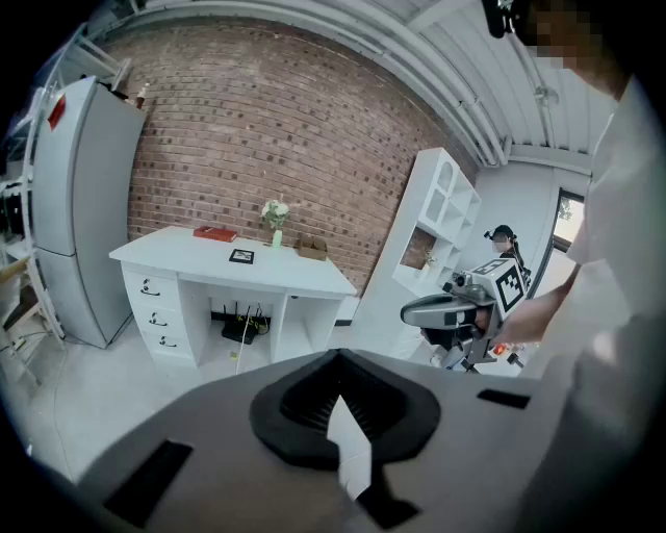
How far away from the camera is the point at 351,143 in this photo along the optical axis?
1012 mm

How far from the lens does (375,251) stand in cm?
149.6

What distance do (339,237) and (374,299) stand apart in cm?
65.9

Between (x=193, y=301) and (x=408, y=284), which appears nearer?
(x=193, y=301)

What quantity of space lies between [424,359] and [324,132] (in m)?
2.362

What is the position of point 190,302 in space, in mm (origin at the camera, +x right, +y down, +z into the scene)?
(-783, 182, 671)

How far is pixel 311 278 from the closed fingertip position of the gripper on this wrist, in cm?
70.1

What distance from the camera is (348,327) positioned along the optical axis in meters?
1.725

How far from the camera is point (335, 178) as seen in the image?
3.599 ft

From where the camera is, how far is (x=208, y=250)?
0.683 metres

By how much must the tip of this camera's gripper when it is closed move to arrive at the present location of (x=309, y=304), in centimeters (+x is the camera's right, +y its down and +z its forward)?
(-22.8, 25.8, 123.9)

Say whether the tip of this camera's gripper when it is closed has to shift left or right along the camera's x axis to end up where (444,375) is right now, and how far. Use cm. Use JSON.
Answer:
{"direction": "right", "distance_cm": 4.5}

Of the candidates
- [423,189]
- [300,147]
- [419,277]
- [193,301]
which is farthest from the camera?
[419,277]

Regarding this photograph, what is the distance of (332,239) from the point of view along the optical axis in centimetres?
129.7

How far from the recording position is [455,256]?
1.559 meters

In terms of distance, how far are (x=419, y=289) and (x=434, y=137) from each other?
1.581m

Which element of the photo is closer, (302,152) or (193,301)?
(193,301)

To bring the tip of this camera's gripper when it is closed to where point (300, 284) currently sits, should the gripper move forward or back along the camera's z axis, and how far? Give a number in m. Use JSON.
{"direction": "forward", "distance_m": 0.590}

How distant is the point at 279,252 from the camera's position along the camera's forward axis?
3.287 feet

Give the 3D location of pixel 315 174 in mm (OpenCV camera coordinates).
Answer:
(-137, -691, 1037)

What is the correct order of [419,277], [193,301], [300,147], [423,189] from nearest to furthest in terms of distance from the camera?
[193,301] → [300,147] → [423,189] → [419,277]

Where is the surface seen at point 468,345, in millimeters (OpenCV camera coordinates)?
(200, 114, 178)

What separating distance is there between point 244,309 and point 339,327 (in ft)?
3.289

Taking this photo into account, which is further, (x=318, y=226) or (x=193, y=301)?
(x=318, y=226)

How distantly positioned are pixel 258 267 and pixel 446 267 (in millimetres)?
1878

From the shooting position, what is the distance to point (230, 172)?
2.738 feet

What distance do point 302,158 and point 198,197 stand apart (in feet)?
2.525
